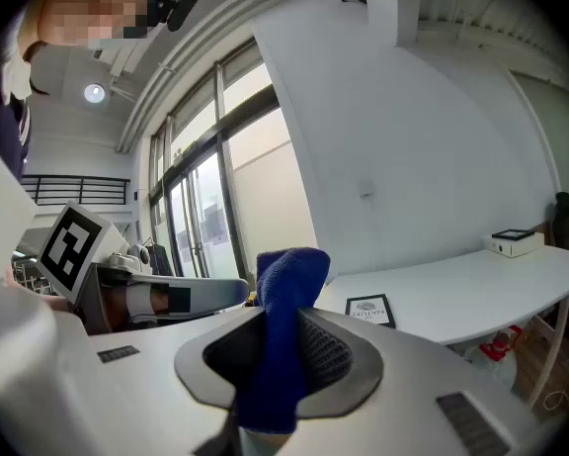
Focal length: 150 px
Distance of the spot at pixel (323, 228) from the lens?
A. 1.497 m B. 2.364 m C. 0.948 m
C. 0.948 m

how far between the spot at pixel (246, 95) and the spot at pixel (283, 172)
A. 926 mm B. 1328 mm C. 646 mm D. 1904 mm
B. 1328 mm

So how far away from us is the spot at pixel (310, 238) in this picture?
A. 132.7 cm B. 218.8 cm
A. 132.7 cm

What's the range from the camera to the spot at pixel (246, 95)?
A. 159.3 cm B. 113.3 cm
A. 159.3 cm

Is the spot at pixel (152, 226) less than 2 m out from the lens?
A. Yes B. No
B. No

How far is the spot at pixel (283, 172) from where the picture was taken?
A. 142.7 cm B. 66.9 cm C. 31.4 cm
A. 142.7 cm

